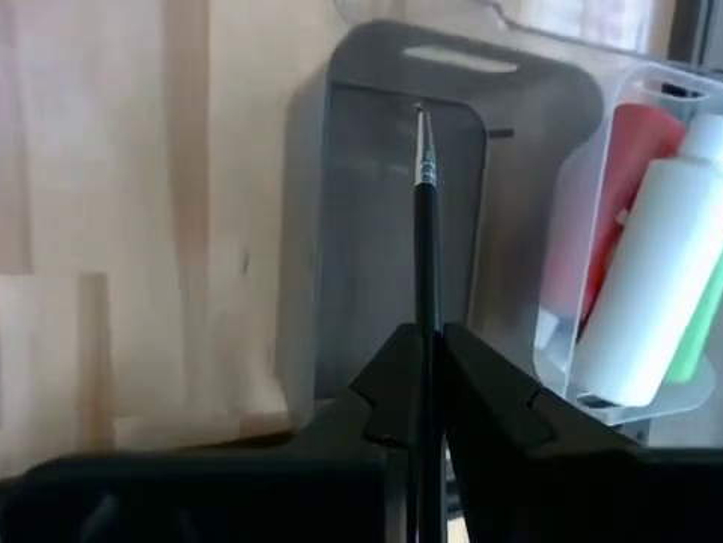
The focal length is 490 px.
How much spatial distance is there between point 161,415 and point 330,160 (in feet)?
0.52

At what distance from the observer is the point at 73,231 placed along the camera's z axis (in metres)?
0.23

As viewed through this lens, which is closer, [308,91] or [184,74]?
[184,74]

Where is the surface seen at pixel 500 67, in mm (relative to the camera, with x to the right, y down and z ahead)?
(65, -95, 223)

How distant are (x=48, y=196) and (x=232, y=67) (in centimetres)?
10.1

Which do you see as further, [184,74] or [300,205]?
[300,205]

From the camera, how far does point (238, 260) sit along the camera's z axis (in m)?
0.26

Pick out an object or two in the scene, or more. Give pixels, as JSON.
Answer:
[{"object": "clear bin", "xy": [559, 320]}, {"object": "thin dark brush", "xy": [424, 240]}]

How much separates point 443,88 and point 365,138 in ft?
0.18

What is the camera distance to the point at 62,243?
0.23 metres

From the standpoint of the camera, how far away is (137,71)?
0.734 ft

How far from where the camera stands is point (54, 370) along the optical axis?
237 millimetres

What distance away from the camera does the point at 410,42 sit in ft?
0.65

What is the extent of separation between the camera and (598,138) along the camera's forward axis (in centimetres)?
23.1

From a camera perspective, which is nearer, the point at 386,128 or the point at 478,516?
the point at 478,516

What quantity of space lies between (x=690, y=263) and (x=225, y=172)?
245 mm

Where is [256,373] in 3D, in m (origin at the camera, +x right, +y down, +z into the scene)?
(-0.057, 0.056, 0.274)

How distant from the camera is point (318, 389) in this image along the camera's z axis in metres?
0.29
